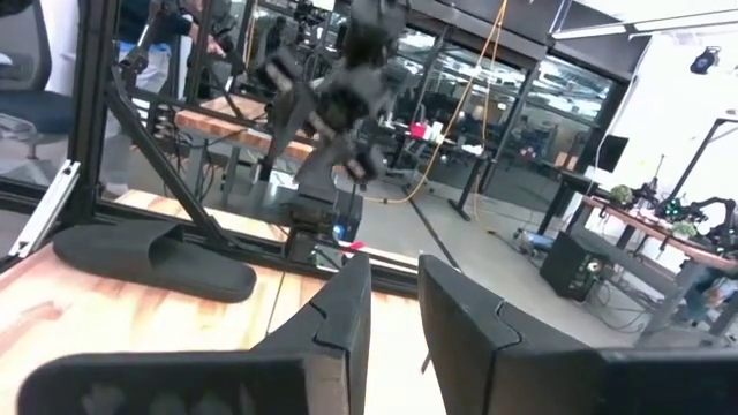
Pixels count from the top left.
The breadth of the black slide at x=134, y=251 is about 0.09 metres.
